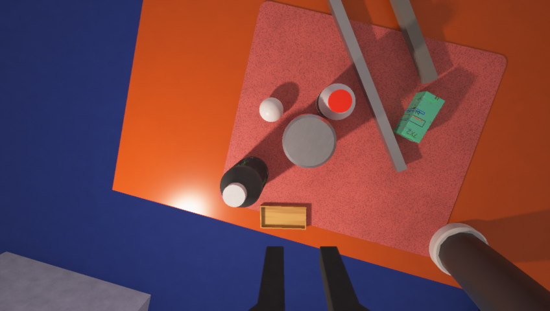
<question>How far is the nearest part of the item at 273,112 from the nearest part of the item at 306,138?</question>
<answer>About 1.8 cm</answer>
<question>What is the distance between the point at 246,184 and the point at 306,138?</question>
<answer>About 10.4 cm</answer>
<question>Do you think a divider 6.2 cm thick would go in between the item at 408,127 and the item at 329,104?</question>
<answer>Yes</answer>
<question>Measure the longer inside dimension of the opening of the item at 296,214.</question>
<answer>About 7.8 cm</answer>
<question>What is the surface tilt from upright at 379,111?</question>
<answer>About 90 deg</answer>
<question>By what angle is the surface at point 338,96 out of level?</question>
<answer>About 0 deg</answer>
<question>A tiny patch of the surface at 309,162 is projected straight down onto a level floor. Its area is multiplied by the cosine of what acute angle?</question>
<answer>About 1 deg</answer>
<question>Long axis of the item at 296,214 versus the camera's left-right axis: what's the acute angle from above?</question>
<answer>About 0 deg</answer>
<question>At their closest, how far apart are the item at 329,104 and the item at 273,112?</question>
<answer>About 5.5 cm</answer>
